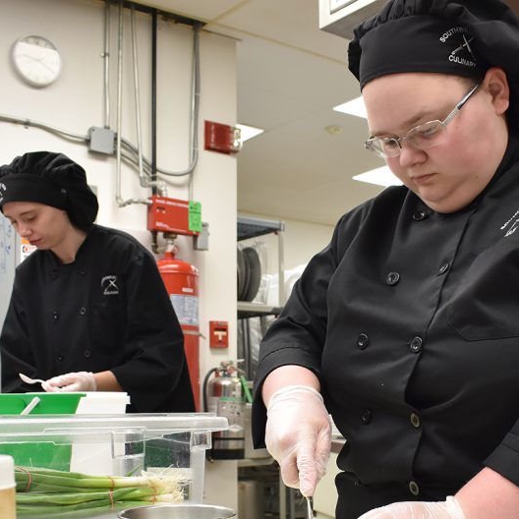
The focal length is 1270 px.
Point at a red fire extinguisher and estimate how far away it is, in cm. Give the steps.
Pixel: (185, 308)
Opposite edges: (173, 244), (197, 409)
Size in pixels = √((197 − 173)² + (409 − 244)²) = 167 px
Actual size ≈ 47.7 cm
Depth = focal length × actual size ÷ size in pixels = 1270 × 47.7 ÷ 167 = 362.7 cm
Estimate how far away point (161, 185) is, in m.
3.731
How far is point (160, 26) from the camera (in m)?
3.731
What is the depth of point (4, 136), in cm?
338.5
